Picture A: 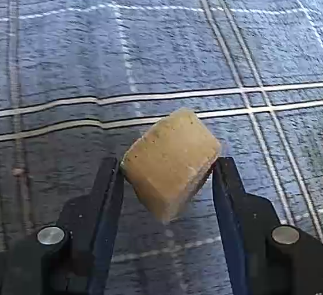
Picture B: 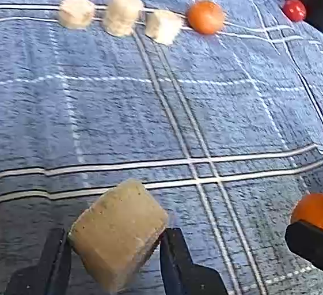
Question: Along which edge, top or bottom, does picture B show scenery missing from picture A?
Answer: top

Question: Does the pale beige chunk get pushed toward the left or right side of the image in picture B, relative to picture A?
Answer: left

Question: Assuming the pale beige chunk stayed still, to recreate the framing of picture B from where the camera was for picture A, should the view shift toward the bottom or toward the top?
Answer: toward the top

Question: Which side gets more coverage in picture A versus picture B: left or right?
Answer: left

